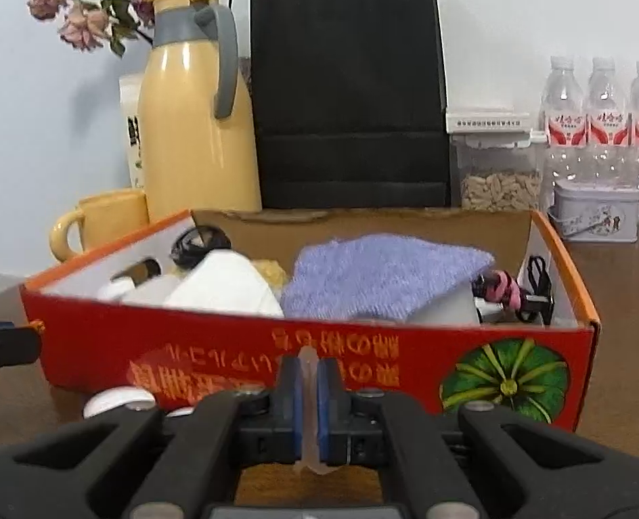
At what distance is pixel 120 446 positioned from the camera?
73 millimetres

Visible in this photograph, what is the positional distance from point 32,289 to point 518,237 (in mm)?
372

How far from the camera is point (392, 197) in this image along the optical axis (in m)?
0.619

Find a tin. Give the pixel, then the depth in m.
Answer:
[596, 222], 0.527 m

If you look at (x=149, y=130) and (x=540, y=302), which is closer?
(x=540, y=302)

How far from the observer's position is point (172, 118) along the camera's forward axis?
524 millimetres

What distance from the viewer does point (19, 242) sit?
102.8 centimetres

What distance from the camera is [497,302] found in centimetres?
31.7

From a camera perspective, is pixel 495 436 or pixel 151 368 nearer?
pixel 495 436

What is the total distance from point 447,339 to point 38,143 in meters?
1.008

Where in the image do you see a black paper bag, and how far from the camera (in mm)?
(347, 93), 608 mm

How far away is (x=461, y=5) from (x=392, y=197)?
0.298 m

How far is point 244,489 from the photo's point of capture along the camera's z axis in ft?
0.703

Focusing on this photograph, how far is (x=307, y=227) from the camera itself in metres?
0.454

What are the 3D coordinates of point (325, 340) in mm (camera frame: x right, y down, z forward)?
(3, 36, 223)

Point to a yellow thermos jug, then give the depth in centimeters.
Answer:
[197, 127], 52.5 centimeters

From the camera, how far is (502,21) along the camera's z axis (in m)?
0.611

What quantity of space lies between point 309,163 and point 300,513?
1.996 ft

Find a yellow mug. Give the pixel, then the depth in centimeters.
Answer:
(102,222), 56.1 centimeters

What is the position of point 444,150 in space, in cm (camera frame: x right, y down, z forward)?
(15.0, -13.0, 58.2)

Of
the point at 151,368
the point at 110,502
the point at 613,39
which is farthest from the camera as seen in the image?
the point at 613,39
